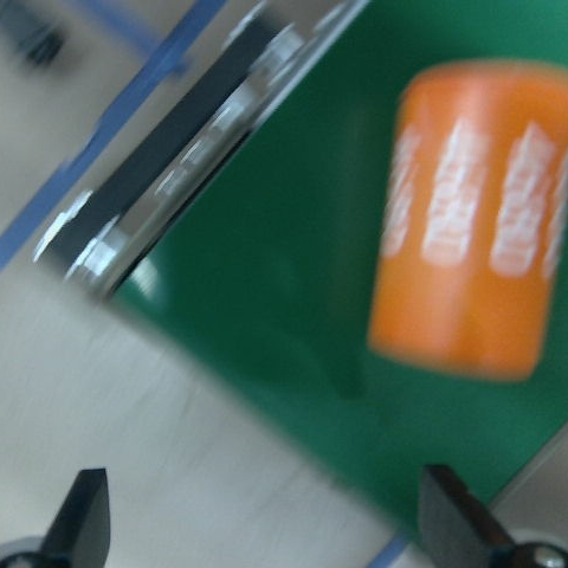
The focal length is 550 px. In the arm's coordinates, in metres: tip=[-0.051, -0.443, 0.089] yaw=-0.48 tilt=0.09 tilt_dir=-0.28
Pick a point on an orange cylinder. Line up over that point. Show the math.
Orange cylinder: pixel (486, 133)
Spot straight below the gripper: (228, 388)
Error right in the image ≈ 0.066 m
Error up in the image ≈ 0.099 m
Image right, in the arm's axes = (cos(yaw), sin(yaw)) = (cos(-0.48), sin(-0.48)) = (0.887, -0.462)
Image up, in the arm's axes = (-sin(yaw), cos(yaw)) = (0.462, 0.887)
Move = error right × image right + error up × image up = 0.066 × (0.887, -0.462) + 0.099 × (0.462, 0.887) = (0.104, 0.057) m
New position = tip + move = (-0.051, -0.443) + (0.104, 0.057) = (0.053, -0.386) m
Length of the move = √(0.104² + 0.057²) = 0.119 m
Lined up before the move (within 0.02 m)? 0.119 ≥ 0.02, so no
